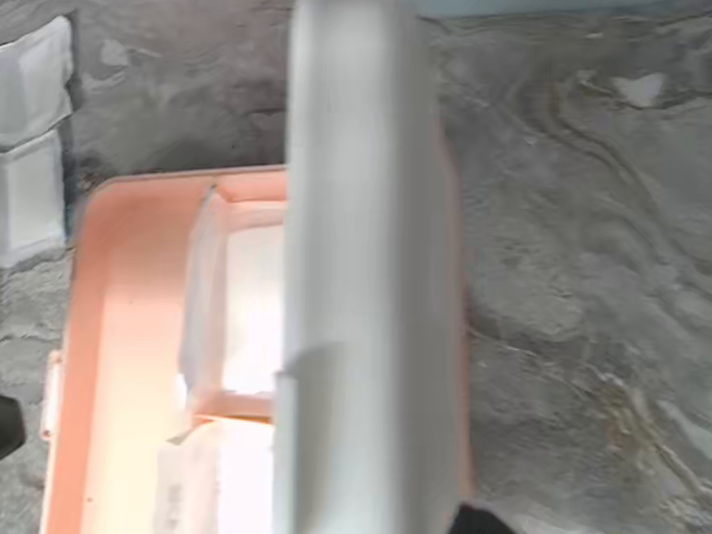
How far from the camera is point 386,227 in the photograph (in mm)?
152

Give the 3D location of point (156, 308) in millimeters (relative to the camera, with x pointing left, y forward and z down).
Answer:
(105, 365, 21)

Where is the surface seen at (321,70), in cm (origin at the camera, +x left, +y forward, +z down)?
(0.8, 15.7, -4.1)

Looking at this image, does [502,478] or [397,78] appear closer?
[397,78]

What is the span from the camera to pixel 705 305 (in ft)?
1.335

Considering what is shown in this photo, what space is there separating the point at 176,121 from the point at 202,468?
0.256 meters

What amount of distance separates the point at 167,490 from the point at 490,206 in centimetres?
23.1

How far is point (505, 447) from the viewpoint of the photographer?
41.5 cm

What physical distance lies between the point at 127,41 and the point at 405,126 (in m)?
0.439

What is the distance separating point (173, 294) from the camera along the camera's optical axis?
0.362m

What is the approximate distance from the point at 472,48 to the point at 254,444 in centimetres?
26.1

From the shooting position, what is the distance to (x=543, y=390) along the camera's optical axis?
416 millimetres

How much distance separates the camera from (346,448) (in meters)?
0.144

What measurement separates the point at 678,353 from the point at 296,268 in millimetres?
302

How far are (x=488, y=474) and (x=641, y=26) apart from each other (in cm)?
24.0

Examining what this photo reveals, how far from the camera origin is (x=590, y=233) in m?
0.423

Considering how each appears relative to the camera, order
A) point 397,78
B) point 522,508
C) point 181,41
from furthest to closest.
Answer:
1. point 181,41
2. point 522,508
3. point 397,78

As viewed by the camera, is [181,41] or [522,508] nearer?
[522,508]

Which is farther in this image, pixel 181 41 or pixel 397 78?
pixel 181 41

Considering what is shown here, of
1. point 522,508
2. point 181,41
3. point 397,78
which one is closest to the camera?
point 397,78

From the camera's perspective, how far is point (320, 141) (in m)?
0.154

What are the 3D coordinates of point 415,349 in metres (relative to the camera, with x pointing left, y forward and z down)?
(-0.009, 0.151, 0.014)

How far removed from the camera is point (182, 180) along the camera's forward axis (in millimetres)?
351
